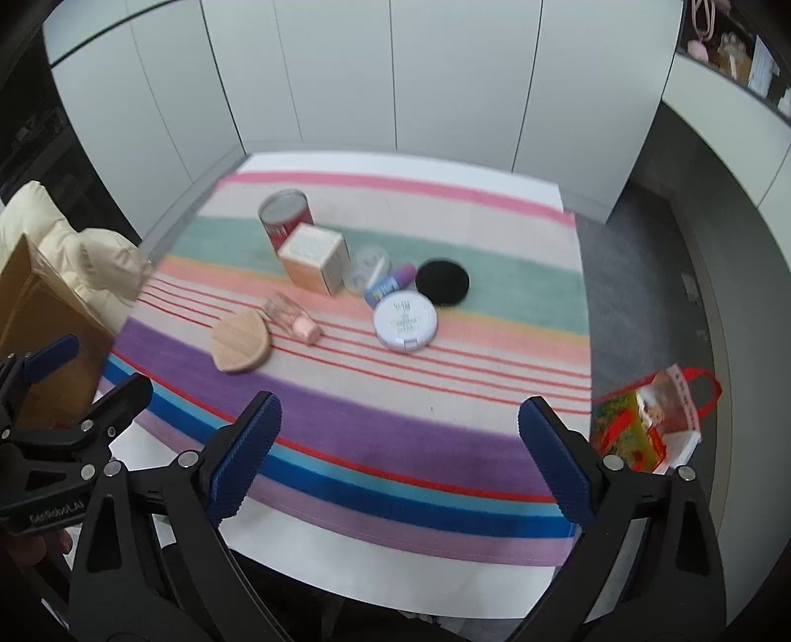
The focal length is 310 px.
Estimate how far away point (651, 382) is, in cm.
39.0
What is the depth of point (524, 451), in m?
0.219
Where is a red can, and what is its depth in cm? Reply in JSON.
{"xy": [284, 210], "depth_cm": 29.3}
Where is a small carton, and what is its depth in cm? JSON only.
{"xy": [314, 255], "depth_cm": 26.7}
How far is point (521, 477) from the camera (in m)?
0.208
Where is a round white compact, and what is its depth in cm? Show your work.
Location: (405, 317)
Opposite edges: (373, 321), (437, 321)
Span in pixels = 437 − 373 = 64 px
True span ≈ 5.6 cm
Depth = focal length × true span ÷ span in pixels = 310 × 5.6 ÷ 64 = 27.1 cm
